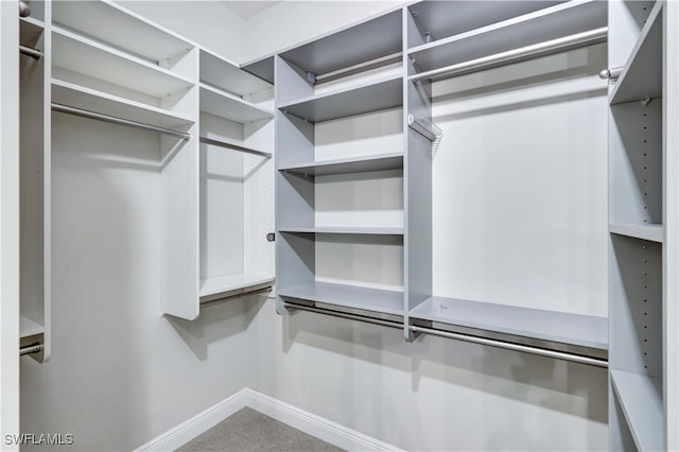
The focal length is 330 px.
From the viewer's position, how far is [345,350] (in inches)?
80.7

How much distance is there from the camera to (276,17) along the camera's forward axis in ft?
7.64

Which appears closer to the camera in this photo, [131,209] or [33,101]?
[33,101]

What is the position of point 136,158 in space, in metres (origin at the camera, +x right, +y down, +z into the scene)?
(-1.13, -0.37, 1.84)

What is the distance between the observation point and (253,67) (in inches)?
81.0

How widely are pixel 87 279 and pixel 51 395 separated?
1.75 feet

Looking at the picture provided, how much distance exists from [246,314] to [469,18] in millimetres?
2276

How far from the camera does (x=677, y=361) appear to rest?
0.56 meters

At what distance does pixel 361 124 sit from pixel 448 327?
4.01ft

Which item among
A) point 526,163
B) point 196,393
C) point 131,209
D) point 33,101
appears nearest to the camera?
point 33,101

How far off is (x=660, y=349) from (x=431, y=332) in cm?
75

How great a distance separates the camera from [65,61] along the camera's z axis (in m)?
1.50

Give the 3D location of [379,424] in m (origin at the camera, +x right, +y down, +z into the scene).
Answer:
(0.23, 1.16, 1.93)

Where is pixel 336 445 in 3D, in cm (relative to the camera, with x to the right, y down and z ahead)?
(-2, 135, 205)

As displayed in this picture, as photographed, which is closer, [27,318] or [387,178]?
[27,318]

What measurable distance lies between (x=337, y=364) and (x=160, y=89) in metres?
1.90

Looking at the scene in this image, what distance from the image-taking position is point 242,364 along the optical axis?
2.42 metres

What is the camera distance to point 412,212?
1536 millimetres

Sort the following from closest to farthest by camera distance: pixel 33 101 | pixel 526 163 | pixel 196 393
pixel 33 101 < pixel 526 163 < pixel 196 393

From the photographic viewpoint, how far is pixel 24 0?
4.00 feet

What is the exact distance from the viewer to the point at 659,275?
1.04m

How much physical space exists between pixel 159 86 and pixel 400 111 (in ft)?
4.30

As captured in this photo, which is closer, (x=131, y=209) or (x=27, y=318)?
(x=27, y=318)
